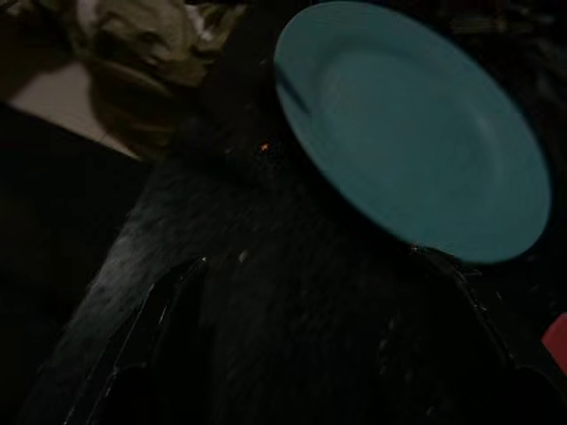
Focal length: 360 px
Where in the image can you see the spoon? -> not visible
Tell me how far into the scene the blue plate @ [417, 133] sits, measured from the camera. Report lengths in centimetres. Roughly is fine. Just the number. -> 23
